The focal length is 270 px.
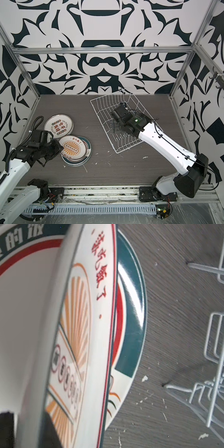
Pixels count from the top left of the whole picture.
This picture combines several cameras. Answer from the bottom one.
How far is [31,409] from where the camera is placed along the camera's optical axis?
0.074 metres

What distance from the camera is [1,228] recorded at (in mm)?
124

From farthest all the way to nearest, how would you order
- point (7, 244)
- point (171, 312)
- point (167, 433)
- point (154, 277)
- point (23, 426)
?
1. point (167, 433)
2. point (171, 312)
3. point (154, 277)
4. point (7, 244)
5. point (23, 426)

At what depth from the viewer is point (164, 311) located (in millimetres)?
357

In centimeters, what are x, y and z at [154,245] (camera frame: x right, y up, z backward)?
(4.3, 9.1, -30.8)

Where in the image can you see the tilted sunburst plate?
(84, 303)

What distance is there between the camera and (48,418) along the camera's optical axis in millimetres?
93

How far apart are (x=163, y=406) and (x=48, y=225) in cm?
32.0

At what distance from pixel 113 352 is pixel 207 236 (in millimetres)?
236

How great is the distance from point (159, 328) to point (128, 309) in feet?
0.482

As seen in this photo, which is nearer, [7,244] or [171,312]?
[7,244]

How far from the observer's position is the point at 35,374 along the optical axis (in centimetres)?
7.2

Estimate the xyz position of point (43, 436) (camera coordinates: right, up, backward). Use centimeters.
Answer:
(-2.0, -2.7, -8.4)

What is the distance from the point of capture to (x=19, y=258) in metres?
0.143

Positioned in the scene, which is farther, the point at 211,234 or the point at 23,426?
the point at 211,234

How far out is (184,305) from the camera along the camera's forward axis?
389mm

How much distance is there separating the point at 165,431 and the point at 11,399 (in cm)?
30.9

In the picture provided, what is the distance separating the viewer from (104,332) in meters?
0.189
